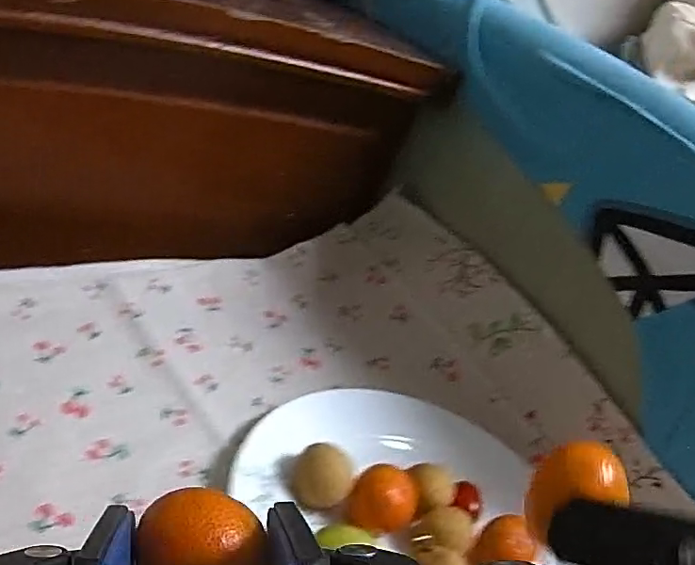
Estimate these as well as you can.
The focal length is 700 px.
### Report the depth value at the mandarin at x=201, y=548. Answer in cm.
I'd say 13.1cm.

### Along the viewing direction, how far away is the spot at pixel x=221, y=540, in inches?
It's roughly 5.2in from the lens.

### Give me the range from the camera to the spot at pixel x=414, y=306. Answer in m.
0.445m or so.

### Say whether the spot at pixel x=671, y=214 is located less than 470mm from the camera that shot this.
Yep

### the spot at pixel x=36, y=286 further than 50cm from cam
Nope

